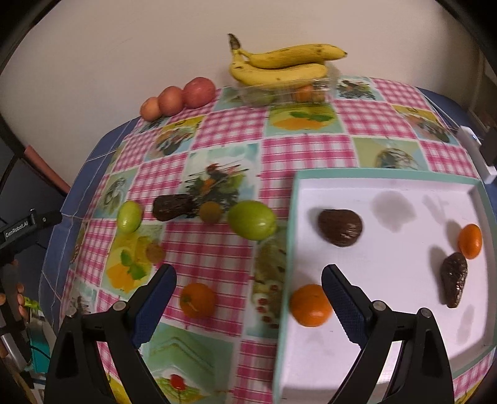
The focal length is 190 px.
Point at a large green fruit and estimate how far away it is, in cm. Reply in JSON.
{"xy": [252, 220], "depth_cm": 17.5}
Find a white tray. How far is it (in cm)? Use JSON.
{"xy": [292, 249], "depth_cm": 15.9}
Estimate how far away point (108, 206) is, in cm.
31.2
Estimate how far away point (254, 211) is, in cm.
17.8
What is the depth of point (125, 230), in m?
0.235
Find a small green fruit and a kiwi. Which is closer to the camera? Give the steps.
Small green fruit: at (129, 217), depth: about 23.6 cm
Kiwi: at (211, 212), depth: about 21.1 cm
Comparison: 21.1 < 23.6
Answer: kiwi
